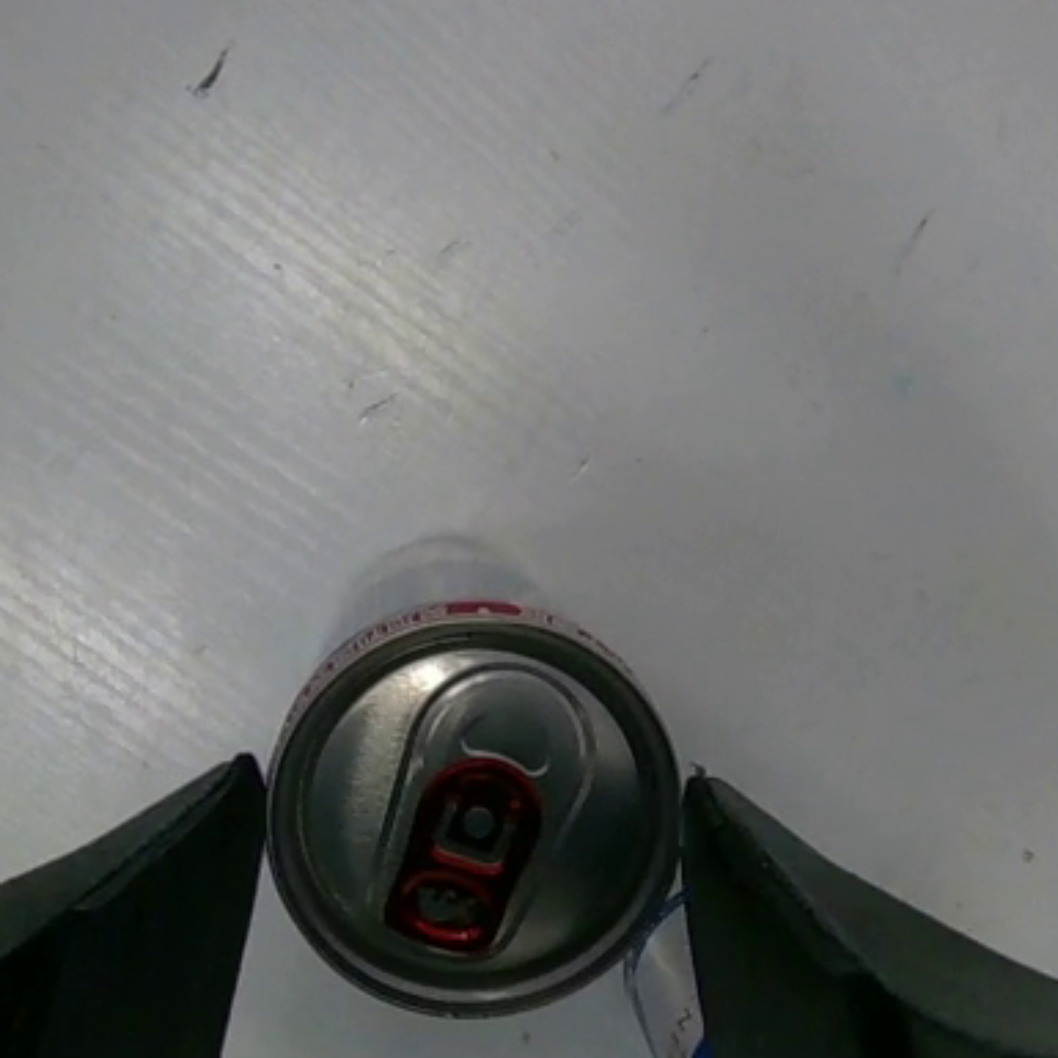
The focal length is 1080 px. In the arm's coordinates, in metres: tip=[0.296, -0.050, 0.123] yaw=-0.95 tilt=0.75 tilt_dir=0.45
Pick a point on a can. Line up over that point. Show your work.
Can: at (476, 790)
Where the gripper would land: (469, 794)
Error right in the picture ≈ -0.001 m
Error up in the picture ≈ 0.006 m
Picture right, in the arm's axes = (cos(yaw), sin(yaw)) = (cos(-0.95), sin(-0.95)) = (0.582, -0.813)
Picture up, in the arm's axes = (-sin(yaw), cos(yaw)) = (0.813, 0.582)
Move = error right × picture right + error up × picture up = -0.001 × (0.582, -0.813) + 0.006 × (0.813, 0.582) = (0.004, 0.004) m
New position = tip + move = (0.296, -0.050) + (0.004, 0.004) = (0.300, -0.046) m
Length of the move = √(0.004² + 0.004²) = 0.006 m
Already lined up (within 0.02 m)? 0.006 < 0.02, so yes
